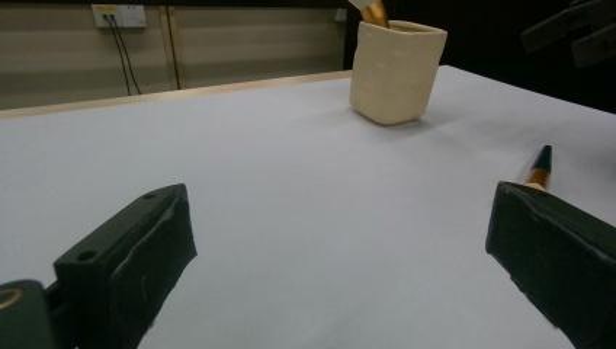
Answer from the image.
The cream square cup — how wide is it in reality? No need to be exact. To fit around the cream square cup, the fingers should spread 10 cm.
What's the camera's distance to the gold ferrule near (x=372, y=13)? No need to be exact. From the look of it, the gold ferrule near (x=372, y=13) is 36 cm from the camera.
